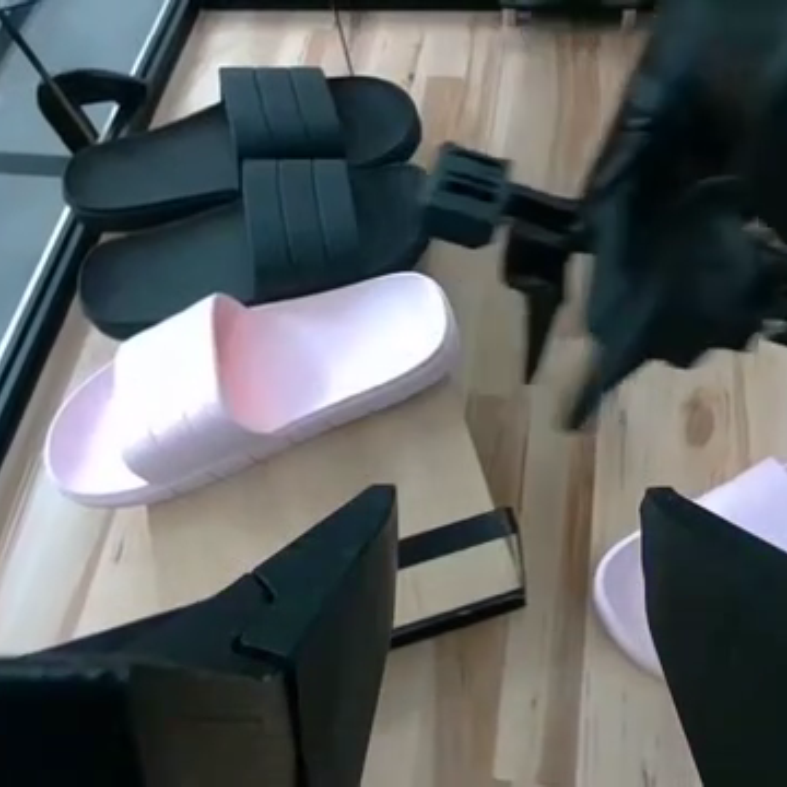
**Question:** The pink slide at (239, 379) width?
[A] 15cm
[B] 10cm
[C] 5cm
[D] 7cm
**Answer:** B

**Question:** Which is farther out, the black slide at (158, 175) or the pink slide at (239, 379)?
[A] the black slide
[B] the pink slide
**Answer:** A

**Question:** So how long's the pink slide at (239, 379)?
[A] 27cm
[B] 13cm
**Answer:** A

